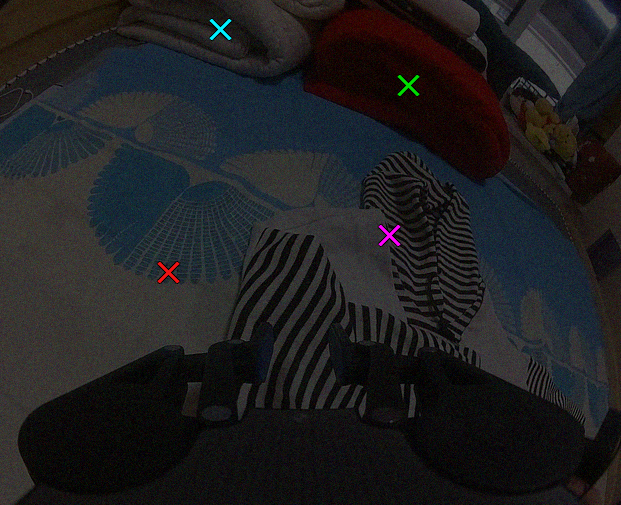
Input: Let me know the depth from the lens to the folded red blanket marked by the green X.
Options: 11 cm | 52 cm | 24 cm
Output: 52 cm
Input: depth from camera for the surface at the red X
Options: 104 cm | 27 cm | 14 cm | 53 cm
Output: 27 cm
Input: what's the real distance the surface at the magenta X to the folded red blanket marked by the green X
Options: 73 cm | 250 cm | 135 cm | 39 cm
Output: 39 cm
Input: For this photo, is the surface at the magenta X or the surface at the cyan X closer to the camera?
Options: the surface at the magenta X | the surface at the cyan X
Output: the surface at the magenta X
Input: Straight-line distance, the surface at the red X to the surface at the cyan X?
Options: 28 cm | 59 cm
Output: 59 cm
